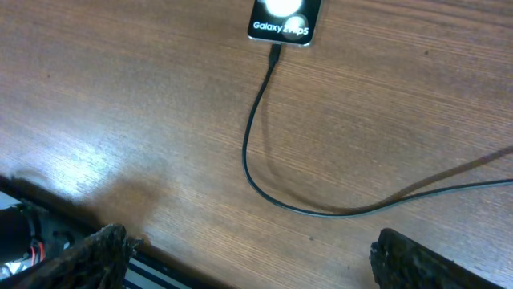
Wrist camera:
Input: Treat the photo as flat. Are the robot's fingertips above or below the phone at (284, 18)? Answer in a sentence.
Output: The robot's fingertips appear below the phone at (284, 18) in the photo.
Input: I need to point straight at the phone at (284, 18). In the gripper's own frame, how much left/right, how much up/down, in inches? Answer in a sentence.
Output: The sideways and vertical offset from the gripper's axis to the phone at (284, 18) is 1.2 inches to the right and 3.1 inches up.
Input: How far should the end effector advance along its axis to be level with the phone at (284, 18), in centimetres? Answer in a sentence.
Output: The gripper's remaining advance to be level with the phone at (284, 18) is 23.1 centimetres.
